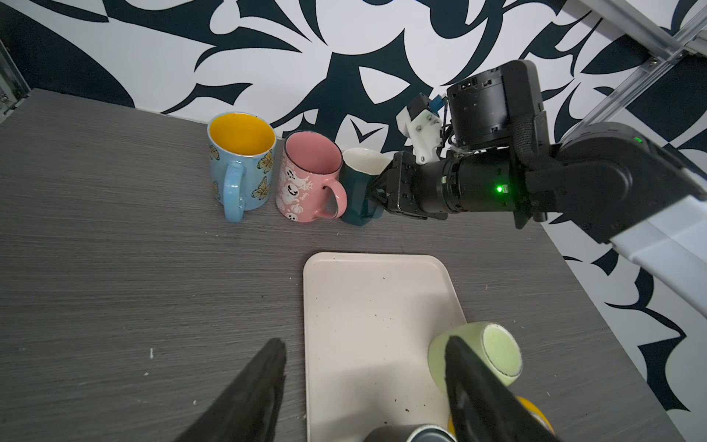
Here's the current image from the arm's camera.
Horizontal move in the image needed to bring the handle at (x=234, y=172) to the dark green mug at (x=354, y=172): right.
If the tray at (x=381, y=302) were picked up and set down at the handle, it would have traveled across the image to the left.
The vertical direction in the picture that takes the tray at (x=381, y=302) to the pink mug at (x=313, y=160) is up.
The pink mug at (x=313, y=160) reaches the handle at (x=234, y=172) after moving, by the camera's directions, 0.079 m left, 0.032 m down and 0.093 m back.
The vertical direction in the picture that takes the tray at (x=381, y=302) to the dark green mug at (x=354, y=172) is up.
